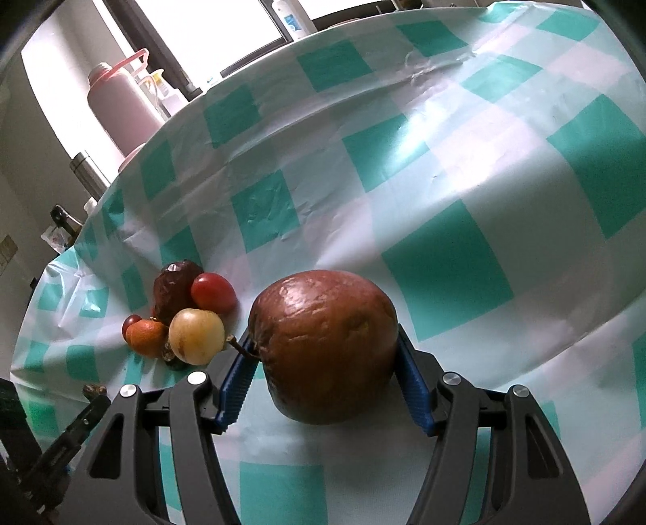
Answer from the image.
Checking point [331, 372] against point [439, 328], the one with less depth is point [331, 372].
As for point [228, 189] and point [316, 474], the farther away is point [228, 189].
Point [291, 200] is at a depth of 0.198 metres.
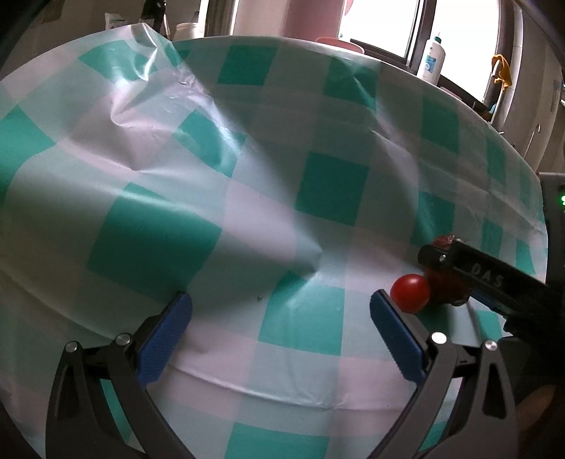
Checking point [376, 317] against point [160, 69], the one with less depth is point [376, 317].
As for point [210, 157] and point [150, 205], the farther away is point [210, 157].
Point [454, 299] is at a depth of 0.135 metres.
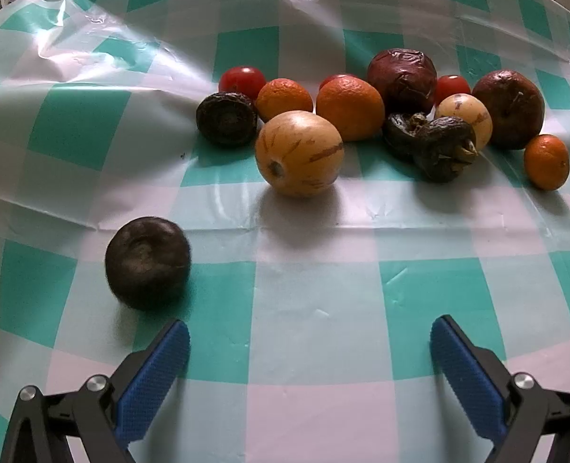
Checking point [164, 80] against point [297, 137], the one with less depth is point [297, 137].
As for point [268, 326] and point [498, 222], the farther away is point [498, 222].
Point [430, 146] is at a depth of 0.144 metres.
